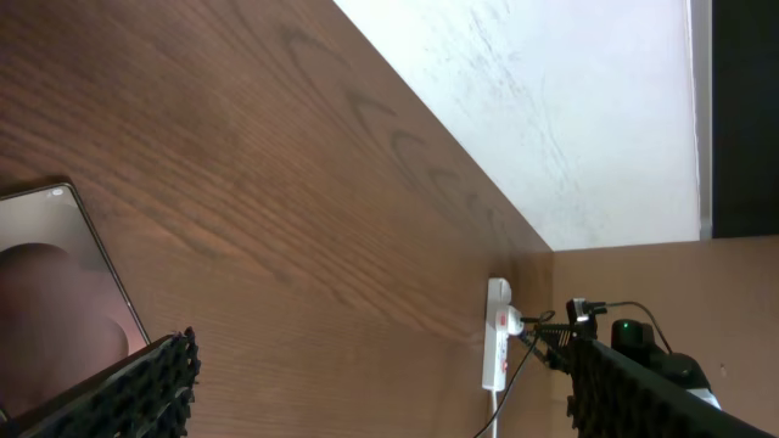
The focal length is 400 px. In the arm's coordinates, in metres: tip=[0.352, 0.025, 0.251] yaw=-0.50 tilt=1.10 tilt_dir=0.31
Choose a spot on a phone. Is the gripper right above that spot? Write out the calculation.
Phone: pixel (71, 329)
Spot straight below the gripper: (55, 329)
Gap right in the image: about 0.008 m
Gap up in the image: about 0.001 m
Image right, in the arm's axes = (cos(yaw), sin(yaw)) = (cos(-0.50), sin(-0.50)) = (0.878, -0.479)
Image up, in the arm's axes = (-sin(yaw), cos(yaw)) = (0.479, 0.878)
Move = gap right * image right + gap up * image up = 0.008 * (0.878, -0.479) + 0.001 * (0.479, 0.878) = (0.008, -0.003) m
Target = tip + move = (0.352, 0.025) + (0.008, -0.003) = (0.360, 0.022) m
Length of the move = sqrt(0.008^2 + (-0.003)^2) = 0.009 m
Lined up (within 0.02 m)? 0.009 < 0.02, so yes
